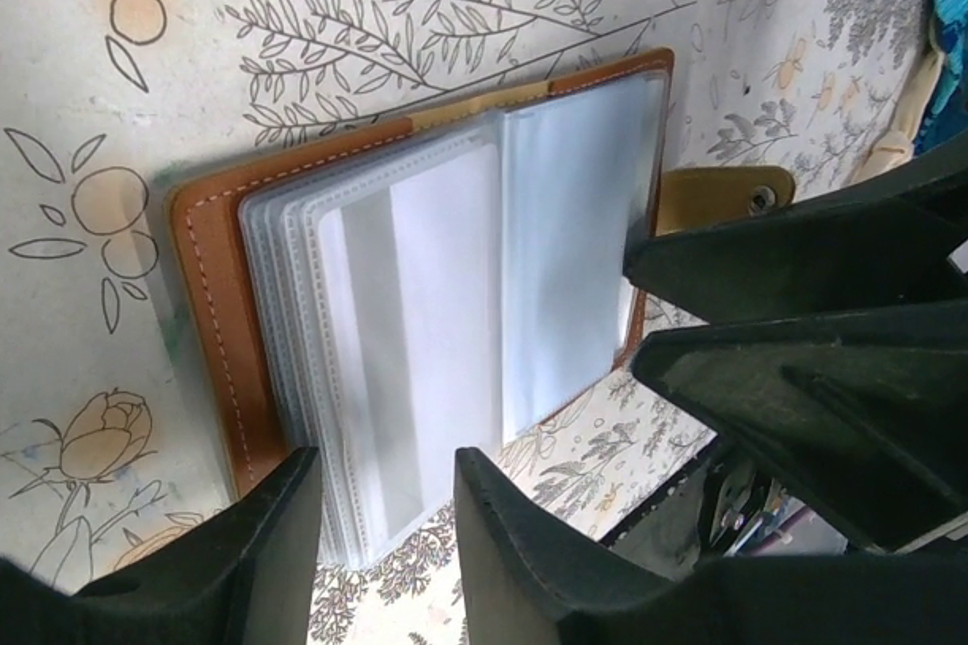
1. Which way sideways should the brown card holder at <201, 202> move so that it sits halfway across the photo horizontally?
Right.
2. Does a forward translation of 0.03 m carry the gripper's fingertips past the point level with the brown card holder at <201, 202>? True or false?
True.
